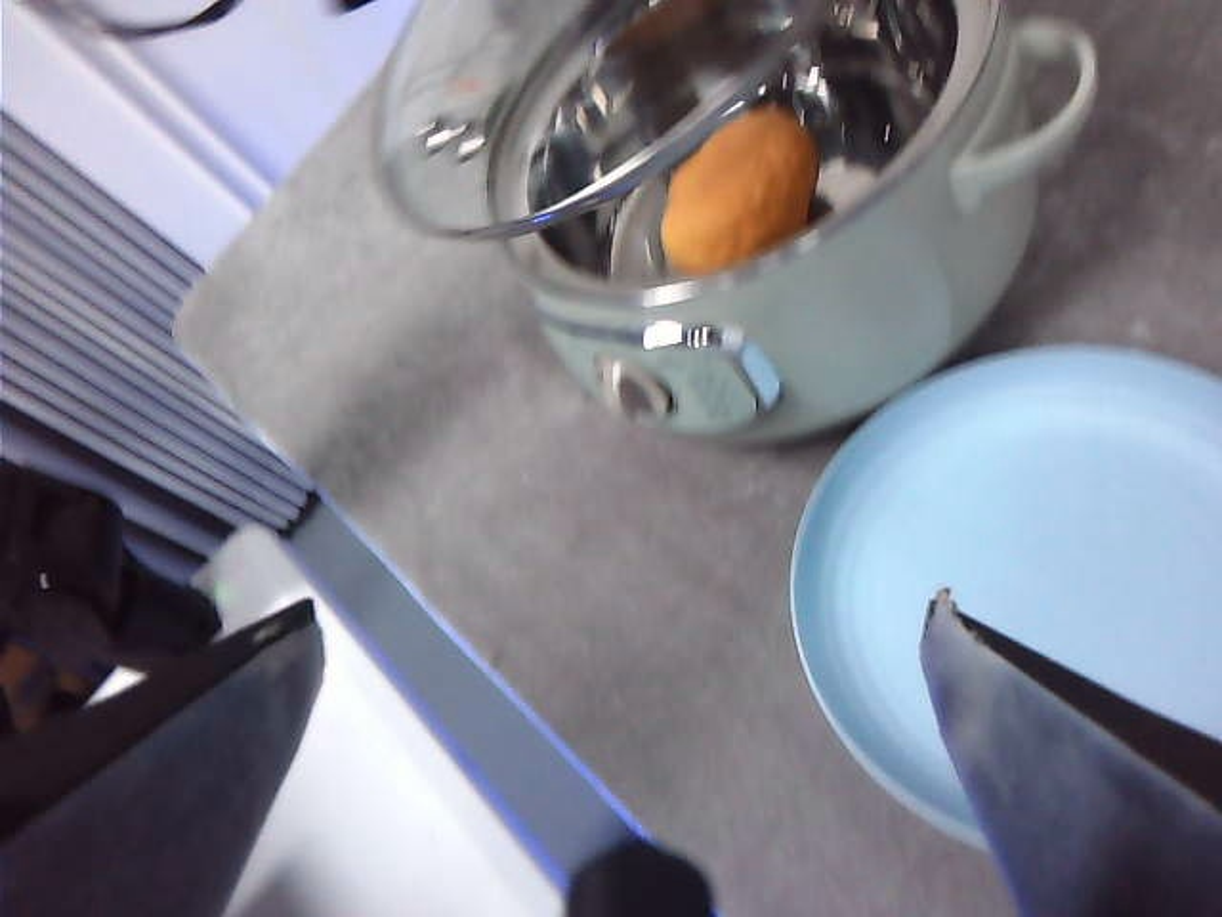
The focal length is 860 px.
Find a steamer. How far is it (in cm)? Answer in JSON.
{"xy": [839, 285], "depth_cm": 33.5}
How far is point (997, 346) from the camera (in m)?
0.415
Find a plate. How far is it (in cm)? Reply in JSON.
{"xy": [1033, 553], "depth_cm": 35.6}
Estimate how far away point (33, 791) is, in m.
0.076
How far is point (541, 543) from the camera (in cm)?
48.1
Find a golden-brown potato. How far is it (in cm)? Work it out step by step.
Position in the image: (743, 188)
Opposite edges: (663, 245), (814, 144)
Span in pixels = √((814 − 663)² + (245 − 144)²) = 182 px
Physical span ≈ 8.4 cm
Depth = focal length × physical span / span in pixels = 860 × 8.4 / 182 = 39.7 cm
